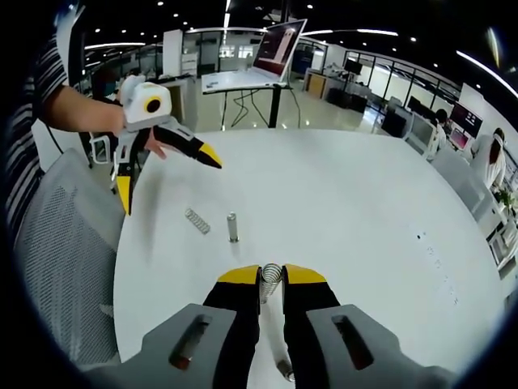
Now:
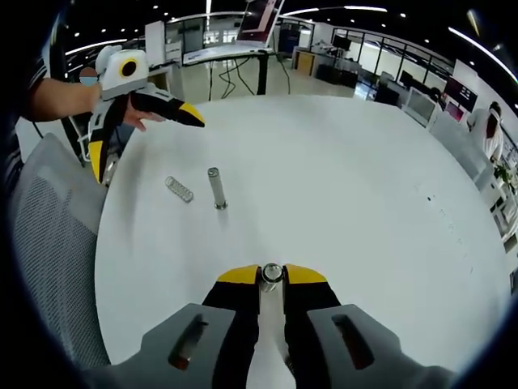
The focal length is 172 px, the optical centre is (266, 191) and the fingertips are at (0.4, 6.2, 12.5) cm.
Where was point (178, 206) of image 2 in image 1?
[196, 235]
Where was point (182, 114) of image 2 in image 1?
[201, 155]
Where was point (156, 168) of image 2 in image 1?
[174, 195]
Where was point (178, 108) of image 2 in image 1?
[198, 148]
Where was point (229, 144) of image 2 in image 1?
[242, 182]
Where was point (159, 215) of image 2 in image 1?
[178, 241]
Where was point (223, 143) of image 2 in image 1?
[237, 181]
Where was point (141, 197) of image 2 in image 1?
[159, 221]
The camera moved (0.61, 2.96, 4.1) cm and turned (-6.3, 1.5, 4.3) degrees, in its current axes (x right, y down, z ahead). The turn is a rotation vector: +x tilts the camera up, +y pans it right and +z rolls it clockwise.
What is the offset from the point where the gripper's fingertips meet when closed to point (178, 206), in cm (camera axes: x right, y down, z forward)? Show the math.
In image 1: (196, 235)
Lens distortion: too large to triangulate
Estimated depth ≈ 20.0 cm
Right of the camera ≈ -11.3 cm
Down from the camera ≈ 2.0 cm
Offset = (right, down, depth) − fingertips = (-11.3, 2.0, 20.0) − (0.4, 6.2, 12.5) = (-11.7, -4.2, 7.5) cm
Between the fingers? no
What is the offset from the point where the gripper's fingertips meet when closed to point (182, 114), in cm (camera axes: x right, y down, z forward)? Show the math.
In image 1: (201, 155)
Lens distortion: too large to triangulate
Estimated depth ≈ 20.1 cm
Right of the camera ≈ -11.7 cm
Down from the camera ≈ -10.6 cm
Offset = (right, down, depth) − fingertips = (-11.7, -10.6, 20.1) − (0.4, 6.2, 12.5) = (-12.1, -16.8, 7.6) cm
Between the fingers? no
